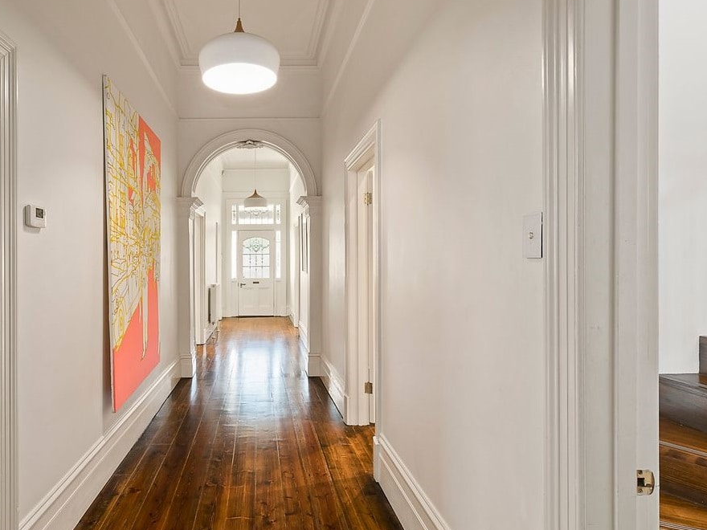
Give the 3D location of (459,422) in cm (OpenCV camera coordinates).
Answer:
(37, 56, 176)

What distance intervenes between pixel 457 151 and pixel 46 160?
1.73m

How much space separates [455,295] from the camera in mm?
1793

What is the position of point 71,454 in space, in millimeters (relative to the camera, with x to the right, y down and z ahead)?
(-1368, 920, 2256)

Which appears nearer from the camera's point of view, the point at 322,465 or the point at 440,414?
the point at 440,414

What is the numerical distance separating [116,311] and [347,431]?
193cm

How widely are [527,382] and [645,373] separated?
0.27 m

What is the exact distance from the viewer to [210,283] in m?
8.73

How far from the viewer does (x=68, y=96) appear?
2.27 m

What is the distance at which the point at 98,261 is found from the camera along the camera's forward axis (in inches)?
106

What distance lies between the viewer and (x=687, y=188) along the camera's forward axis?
2.23 metres

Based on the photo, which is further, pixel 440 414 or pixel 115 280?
pixel 115 280

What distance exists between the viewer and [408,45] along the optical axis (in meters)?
2.31

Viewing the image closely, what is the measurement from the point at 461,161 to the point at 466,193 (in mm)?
120

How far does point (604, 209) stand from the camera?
3.68 feet

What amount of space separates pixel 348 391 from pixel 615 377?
9.59 feet

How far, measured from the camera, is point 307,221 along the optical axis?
20.9 ft

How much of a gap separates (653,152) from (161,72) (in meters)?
4.20

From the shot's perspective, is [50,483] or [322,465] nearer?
[50,483]

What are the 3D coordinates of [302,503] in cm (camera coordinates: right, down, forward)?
(-28, 129, 261)

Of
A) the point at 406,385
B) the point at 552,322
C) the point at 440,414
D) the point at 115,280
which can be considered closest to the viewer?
the point at 552,322

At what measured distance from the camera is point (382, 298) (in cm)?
286

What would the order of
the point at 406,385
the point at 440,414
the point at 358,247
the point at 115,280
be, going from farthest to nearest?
the point at 358,247
the point at 115,280
the point at 406,385
the point at 440,414
